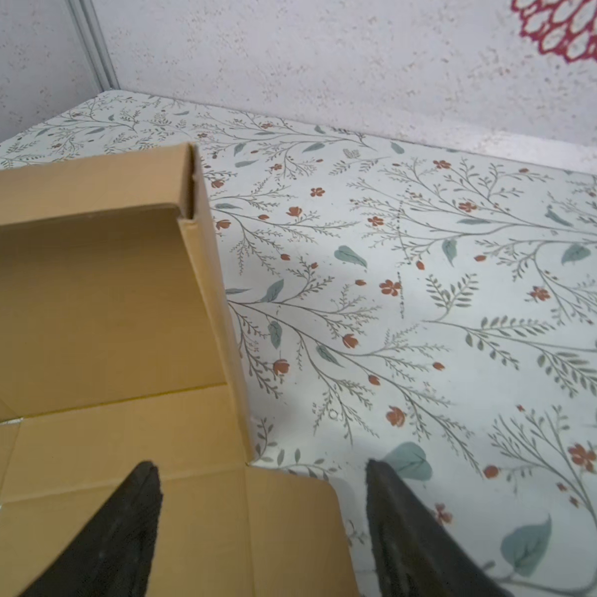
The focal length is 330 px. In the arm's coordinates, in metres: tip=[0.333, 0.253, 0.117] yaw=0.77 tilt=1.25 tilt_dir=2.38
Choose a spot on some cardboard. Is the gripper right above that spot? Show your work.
Cardboard: at (59, 268)
Where the gripper would land: (287, 555)
Offset right in the picture ≈ -0.089 m
Offset up in the picture ≈ 0.078 m
Picture right, in the arm's axes = (cos(yaw), sin(yaw)) = (cos(0.77), sin(0.77)) = (0.718, 0.696)
Picture up, in the arm's axes = (-sin(yaw), cos(yaw)) = (-0.696, 0.718)
Move = offset right × picture right + offset up × picture up = -0.089 × (0.718, 0.696) + 0.078 × (-0.696, 0.718) = (-0.118, -0.006) m
Goal = tip + move = (0.333, 0.253) + (-0.118, -0.006) = (0.215, 0.247) m
Length of the move = √((-0.118)² + (-0.006)²) = 0.118 m
Lined up (within 0.02 m)? 0.118 ≥ 0.02, so no
